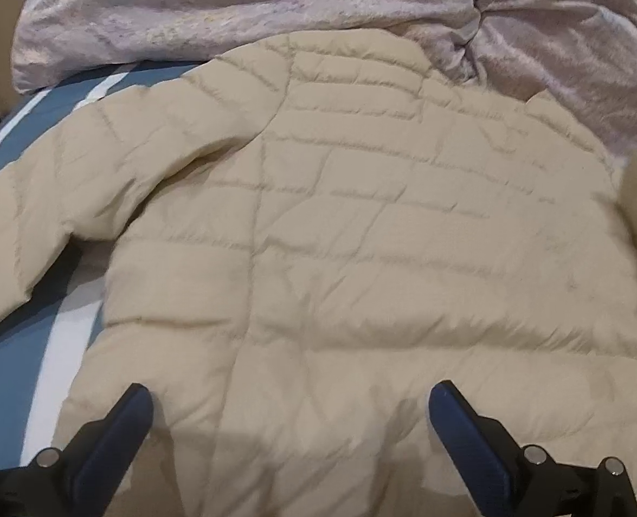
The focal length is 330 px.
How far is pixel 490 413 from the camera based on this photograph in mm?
113

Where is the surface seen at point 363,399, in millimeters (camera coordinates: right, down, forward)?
(18, 53, 118)

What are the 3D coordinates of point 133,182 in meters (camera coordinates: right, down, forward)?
(-0.095, -0.042, 0.151)

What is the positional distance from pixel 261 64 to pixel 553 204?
0.886 ft

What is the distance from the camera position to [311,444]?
10.4 centimetres

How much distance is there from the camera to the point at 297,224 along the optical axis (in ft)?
0.552

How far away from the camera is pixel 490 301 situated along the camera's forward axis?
14.6cm

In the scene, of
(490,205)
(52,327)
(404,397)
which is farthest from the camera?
(490,205)

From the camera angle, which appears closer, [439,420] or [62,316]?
[439,420]

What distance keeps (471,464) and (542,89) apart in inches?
17.04

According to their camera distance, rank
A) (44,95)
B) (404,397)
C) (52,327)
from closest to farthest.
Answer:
(404,397) < (52,327) < (44,95)

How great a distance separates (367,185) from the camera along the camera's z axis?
0.627 ft

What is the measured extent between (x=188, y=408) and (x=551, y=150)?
373mm

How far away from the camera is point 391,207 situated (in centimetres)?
18.2

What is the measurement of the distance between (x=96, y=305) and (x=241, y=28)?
1.027 ft

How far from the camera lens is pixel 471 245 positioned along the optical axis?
17.1 centimetres

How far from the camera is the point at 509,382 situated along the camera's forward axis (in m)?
0.123

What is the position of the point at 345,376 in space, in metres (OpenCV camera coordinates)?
(0.011, 0.046, 0.124)

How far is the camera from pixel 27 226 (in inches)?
5.57

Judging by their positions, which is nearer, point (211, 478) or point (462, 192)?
point (211, 478)

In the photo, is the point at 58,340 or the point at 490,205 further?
the point at 490,205

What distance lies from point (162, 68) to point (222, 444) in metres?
0.391

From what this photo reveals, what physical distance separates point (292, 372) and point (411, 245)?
88mm
